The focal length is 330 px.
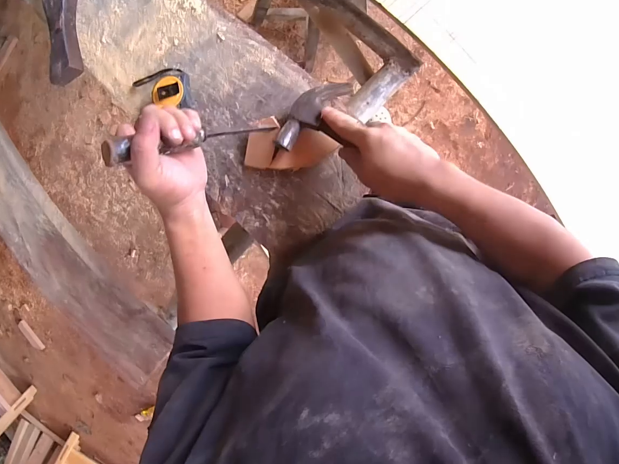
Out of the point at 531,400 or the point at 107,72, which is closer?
the point at 531,400

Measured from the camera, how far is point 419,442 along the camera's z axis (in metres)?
0.160

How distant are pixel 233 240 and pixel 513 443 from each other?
1.652 ft

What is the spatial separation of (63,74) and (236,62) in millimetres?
309

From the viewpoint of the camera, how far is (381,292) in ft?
0.961

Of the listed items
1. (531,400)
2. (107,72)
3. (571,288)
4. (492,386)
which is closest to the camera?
(531,400)

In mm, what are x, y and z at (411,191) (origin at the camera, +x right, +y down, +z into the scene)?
(111, -44, 350)

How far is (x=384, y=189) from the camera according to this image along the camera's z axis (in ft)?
1.198

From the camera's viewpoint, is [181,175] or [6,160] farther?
[6,160]

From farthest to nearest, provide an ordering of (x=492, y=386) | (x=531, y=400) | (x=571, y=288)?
(x=571, y=288), (x=492, y=386), (x=531, y=400)

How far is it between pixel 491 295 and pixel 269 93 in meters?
0.392

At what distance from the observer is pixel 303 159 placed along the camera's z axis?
464 mm

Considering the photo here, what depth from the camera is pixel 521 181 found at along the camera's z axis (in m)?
1.310

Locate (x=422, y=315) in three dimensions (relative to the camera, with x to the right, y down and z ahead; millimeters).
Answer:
(92, 68, 255)

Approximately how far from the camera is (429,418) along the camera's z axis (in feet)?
0.566

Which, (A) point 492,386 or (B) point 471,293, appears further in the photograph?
(B) point 471,293

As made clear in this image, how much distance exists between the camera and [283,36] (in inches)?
46.34

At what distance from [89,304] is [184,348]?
30.9 centimetres

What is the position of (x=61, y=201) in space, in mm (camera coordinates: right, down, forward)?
(-1197, -140, 1280)

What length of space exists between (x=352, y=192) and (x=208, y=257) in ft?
0.754

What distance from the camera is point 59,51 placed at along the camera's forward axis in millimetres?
382

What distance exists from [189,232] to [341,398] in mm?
239

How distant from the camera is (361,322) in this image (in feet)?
0.893
